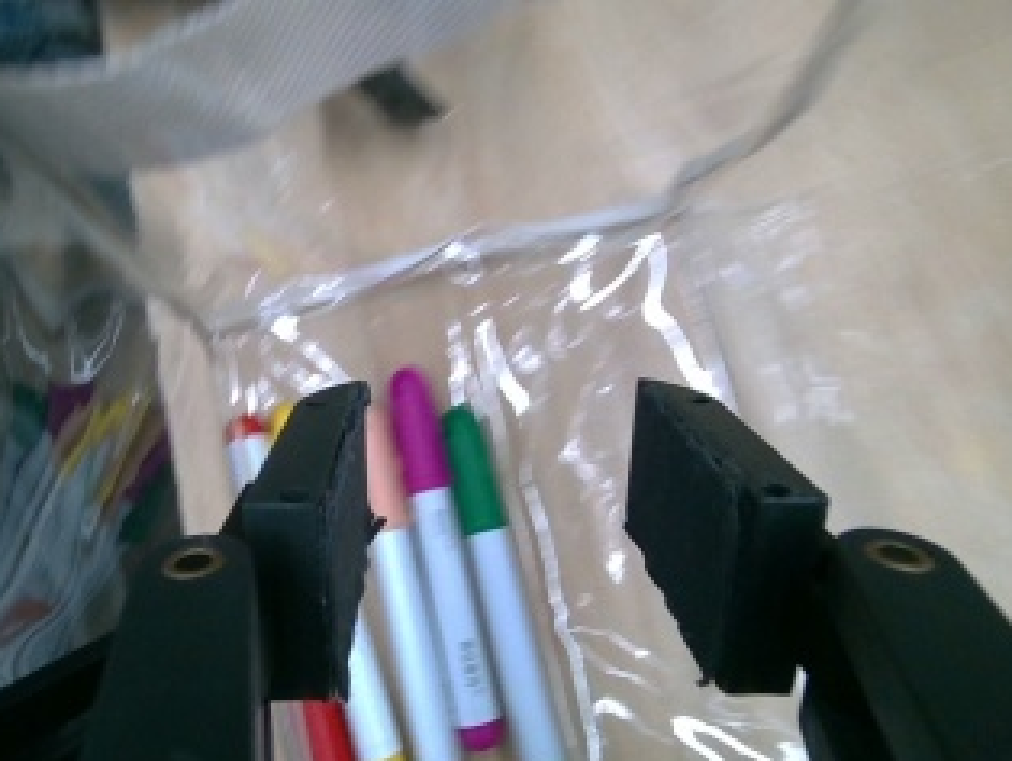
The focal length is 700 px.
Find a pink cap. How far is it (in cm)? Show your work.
Position in the image: (414, 414)
Edge pixels: (405, 368), (429, 488)
Apparent size = √((429 - 405)² + (488 - 368)²) = 122 px
Physical size ≈ 4.6 cm
Depth = focal length · physical size / apparent size = 700 · 4.6 / 122 = 26.4 cm
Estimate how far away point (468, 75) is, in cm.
30.5
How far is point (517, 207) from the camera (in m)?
0.29
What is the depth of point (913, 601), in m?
0.06
